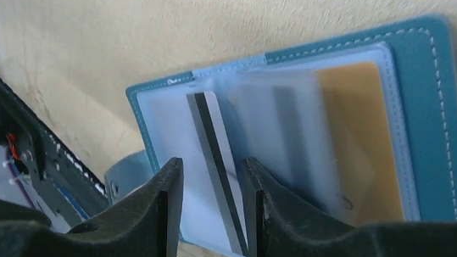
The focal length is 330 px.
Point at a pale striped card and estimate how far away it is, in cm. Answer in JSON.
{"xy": [171, 125], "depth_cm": 17.3}
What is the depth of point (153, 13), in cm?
16.8
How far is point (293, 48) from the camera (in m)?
0.120
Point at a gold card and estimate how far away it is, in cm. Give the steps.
Pixel: (358, 141)
Endpoints: (334, 149), (391, 139)
Size in the image = √((391 − 334)² + (149 − 139)²) = 58 px
Real size ≈ 1.9 cm
Distance from the camera = focal length × real size ÷ size in the image = 330 × 1.9 ÷ 58 = 10.8 cm
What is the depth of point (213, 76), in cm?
14.7
